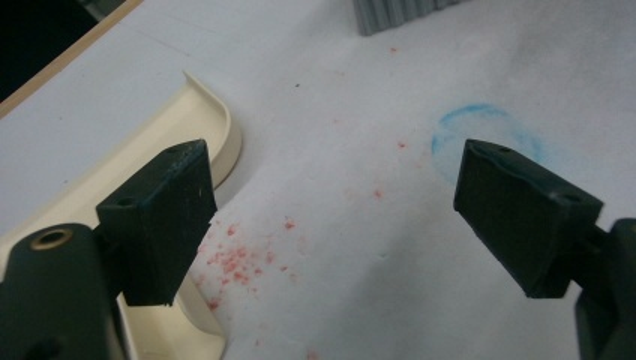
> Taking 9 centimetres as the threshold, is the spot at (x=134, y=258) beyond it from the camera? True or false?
False.
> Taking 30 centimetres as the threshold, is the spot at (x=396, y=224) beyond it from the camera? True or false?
False.
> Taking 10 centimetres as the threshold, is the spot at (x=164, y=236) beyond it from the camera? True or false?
False.
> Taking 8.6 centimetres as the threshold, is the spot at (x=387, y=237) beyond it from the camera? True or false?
True.
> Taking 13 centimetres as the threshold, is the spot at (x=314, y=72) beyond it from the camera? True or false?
True.
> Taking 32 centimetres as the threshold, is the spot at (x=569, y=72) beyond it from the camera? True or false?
False.
